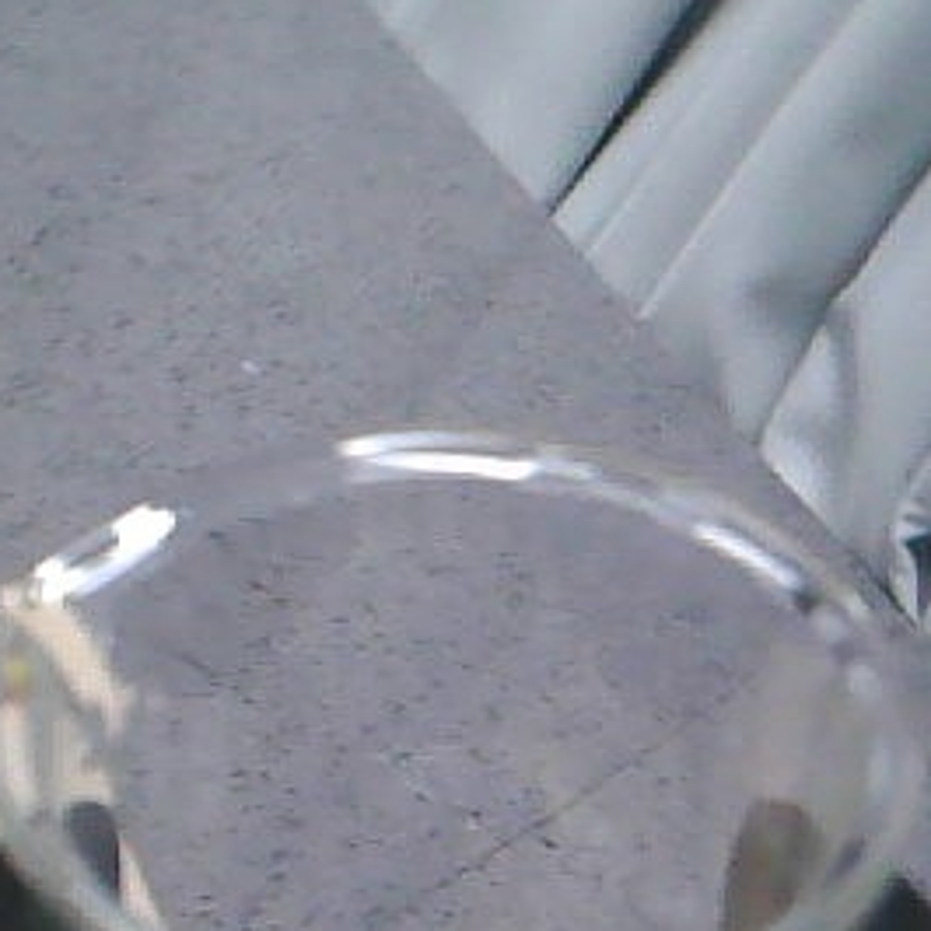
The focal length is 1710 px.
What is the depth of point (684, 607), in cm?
10.6
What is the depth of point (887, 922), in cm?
9.6
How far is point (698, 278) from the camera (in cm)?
60.6
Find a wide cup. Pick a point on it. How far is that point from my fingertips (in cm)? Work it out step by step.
Where the fingertips would meet: at (456, 925), depth ≈ 11.7 cm
Wide cup: at (484, 915), depth ≈ 12.2 cm
Forward = object depth − fingertip depth = 12.2 − 11.7 = 0.5 cm
Right of the fingertips ≈ 0.2 cm
Down from the fingertips ≈ 0.1 cm
Total distance = √(forward² + right² + down²) = √(0.5² + 0.2² + 0.1²) = 0.5 cm
